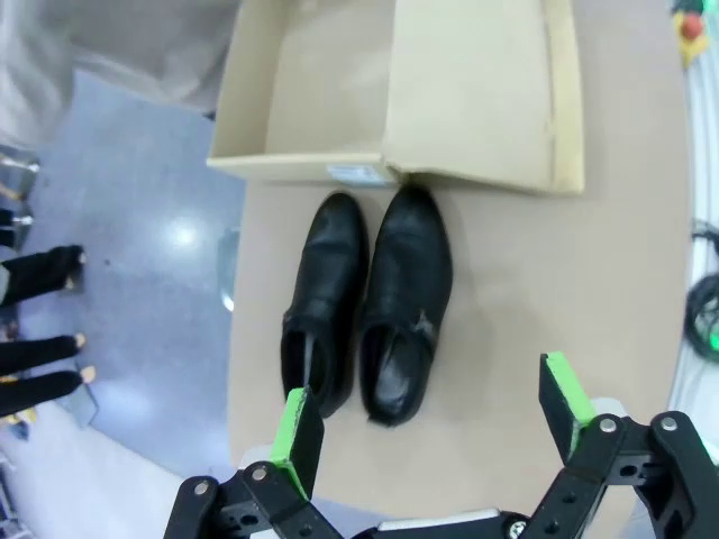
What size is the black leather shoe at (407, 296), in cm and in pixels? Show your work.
Real size: about 25.9 cm
Edges: (383, 423), (427, 192)
Apparent size = sqrt((427 - 383)^2 + (423 - 192)^2) = 235 px
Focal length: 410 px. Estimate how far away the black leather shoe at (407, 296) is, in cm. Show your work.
Depth = focal length * real size / apparent size = 410 * 25.9 / 235 = 45.2 cm
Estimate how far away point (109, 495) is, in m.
2.014
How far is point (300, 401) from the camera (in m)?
0.125
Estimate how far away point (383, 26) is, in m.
0.498
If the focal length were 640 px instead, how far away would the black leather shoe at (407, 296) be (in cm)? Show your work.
Depth = focal length * real size / apparent size = 640 * 25.9 / 235 = 70.5 cm
